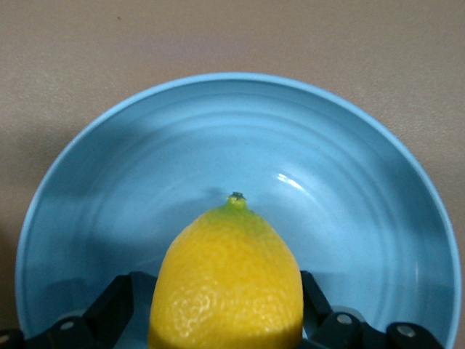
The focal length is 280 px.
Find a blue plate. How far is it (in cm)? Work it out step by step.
Location: (240, 153)
Edge pixels: (32, 201), (446, 214)
Span in pixels = √((446 − 32)² + (214 − 201)²) = 414 px
Physical span ≈ 17.8 cm
Depth = focal length × physical span / span in pixels = 280 × 17.8 / 414 = 12.0 cm
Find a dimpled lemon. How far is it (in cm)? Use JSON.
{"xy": [226, 277], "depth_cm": 9.2}
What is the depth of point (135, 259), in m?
0.143
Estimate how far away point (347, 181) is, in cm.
13.0
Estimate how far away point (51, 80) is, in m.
0.141
